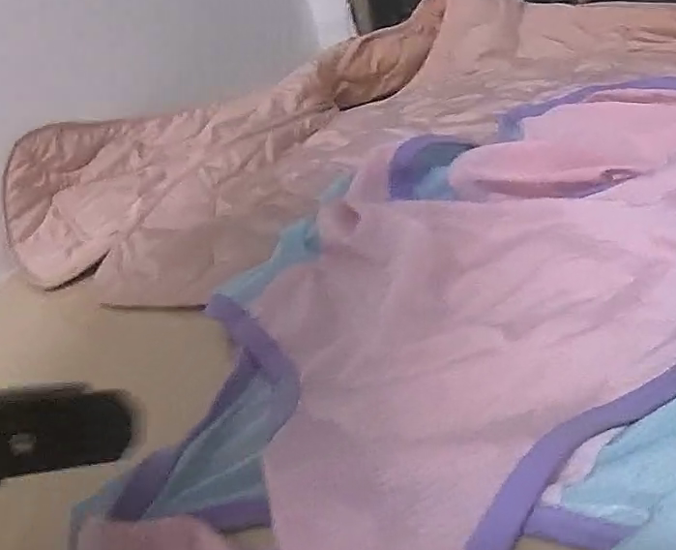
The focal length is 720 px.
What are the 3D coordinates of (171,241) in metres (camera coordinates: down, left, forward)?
(-0.025, 0.107, 0.461)

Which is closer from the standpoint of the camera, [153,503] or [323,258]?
[153,503]

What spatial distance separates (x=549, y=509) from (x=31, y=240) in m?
0.545

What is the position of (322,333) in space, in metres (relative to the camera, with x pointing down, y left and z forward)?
(0.024, 0.006, 0.301)

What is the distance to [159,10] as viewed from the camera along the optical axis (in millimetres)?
763

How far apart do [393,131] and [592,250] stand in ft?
0.935

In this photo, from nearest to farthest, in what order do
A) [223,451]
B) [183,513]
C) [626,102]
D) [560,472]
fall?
[560,472], [183,513], [223,451], [626,102]

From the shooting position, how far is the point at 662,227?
0.291m

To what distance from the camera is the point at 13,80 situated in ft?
2.001

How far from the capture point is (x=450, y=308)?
28.7 centimetres

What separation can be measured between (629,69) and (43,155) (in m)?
0.530

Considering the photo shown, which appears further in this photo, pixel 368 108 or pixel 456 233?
pixel 368 108

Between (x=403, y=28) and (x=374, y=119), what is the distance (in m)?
0.188

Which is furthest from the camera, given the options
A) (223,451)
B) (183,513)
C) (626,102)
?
(626,102)

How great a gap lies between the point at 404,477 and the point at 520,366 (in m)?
0.065

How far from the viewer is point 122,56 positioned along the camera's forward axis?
0.722 metres

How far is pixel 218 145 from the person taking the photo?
0.702 m

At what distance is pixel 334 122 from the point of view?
0.638m

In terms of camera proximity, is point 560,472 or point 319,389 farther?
point 319,389

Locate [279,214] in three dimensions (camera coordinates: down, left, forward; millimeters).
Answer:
(-38, 37, 445)

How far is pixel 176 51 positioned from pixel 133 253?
405mm

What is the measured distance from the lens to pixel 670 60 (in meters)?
0.602

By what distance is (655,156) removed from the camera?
38.9 centimetres
